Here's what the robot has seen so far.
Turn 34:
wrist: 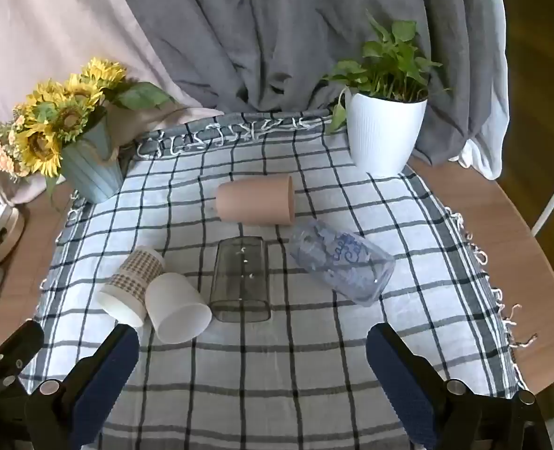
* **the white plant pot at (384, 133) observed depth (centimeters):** 42.7
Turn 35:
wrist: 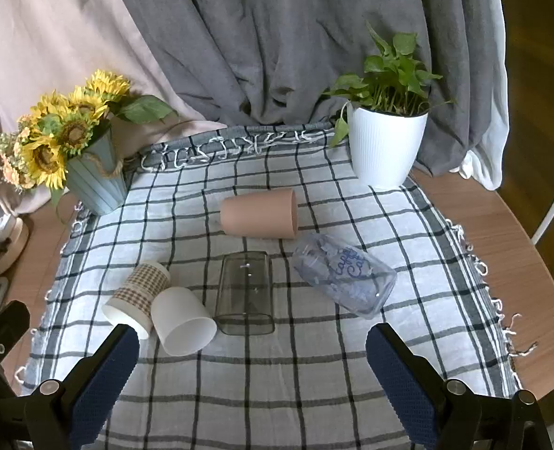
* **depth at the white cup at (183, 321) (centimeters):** 28.6
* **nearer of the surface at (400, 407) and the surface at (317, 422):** surface at (400, 407)
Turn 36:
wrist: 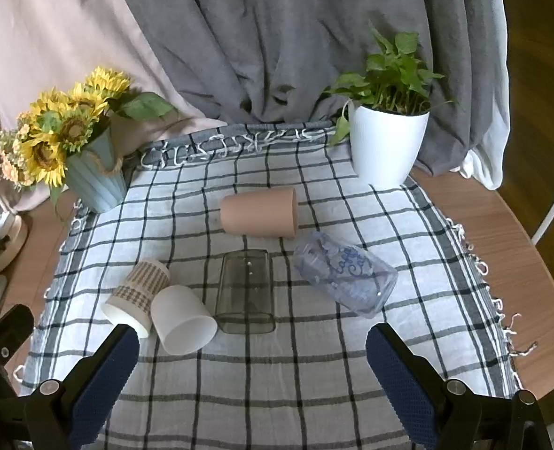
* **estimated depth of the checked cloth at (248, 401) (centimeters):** 27.8
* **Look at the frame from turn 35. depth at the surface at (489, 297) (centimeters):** 32.8
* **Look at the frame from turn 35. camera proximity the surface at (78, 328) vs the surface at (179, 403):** surface at (179, 403)
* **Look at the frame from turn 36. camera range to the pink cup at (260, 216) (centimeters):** 40.6
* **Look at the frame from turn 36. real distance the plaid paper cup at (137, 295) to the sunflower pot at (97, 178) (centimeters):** 28.7
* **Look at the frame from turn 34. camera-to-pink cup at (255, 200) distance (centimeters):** 40.0
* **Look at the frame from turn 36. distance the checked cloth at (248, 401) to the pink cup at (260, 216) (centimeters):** 24.4
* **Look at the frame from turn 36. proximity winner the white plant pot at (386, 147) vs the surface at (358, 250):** surface at (358, 250)
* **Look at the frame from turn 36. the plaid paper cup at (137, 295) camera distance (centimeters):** 31.9
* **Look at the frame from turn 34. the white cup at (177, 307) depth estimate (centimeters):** 28.3
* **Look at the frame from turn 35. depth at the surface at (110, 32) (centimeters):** 40.3
